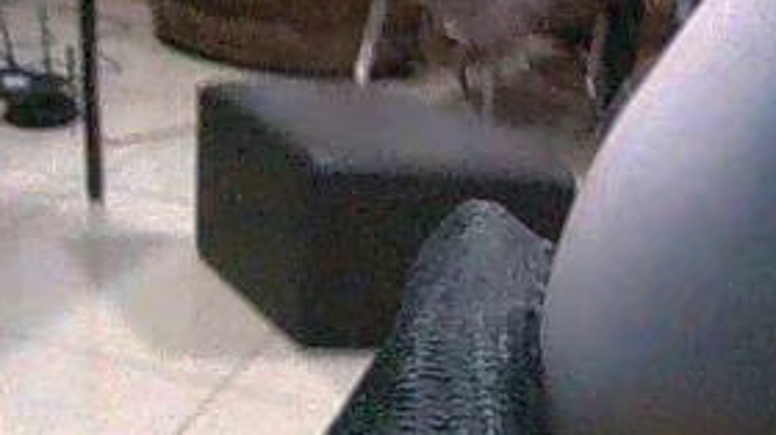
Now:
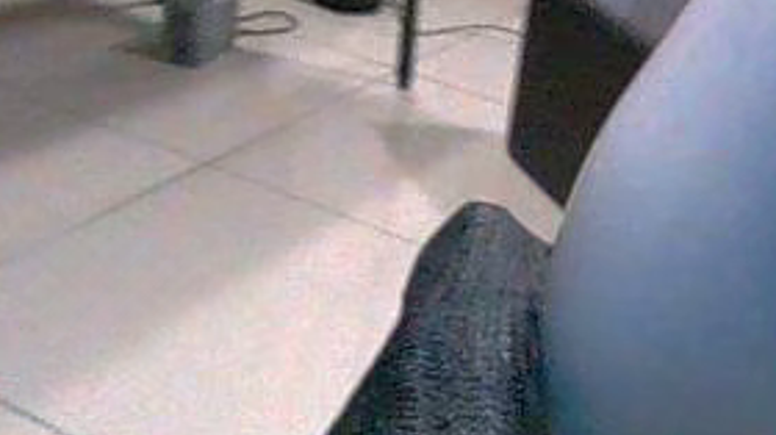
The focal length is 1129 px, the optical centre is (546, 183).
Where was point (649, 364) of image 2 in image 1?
moved
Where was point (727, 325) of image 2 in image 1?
moved
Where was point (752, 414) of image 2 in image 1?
moved
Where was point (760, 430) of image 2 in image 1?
moved
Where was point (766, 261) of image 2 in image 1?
moved
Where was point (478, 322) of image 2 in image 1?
on the gripper
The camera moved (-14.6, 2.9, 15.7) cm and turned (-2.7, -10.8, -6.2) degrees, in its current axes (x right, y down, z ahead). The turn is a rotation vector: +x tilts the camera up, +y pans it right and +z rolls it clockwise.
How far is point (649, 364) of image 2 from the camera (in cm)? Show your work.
Same point in image 1: it moved, so can't triangulate
Estimated depth ≈ 6.9 cm
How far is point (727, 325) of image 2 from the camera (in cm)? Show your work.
Same point in image 1: it moved, so can't triangulate
Estimated depth ≈ 6.7 cm
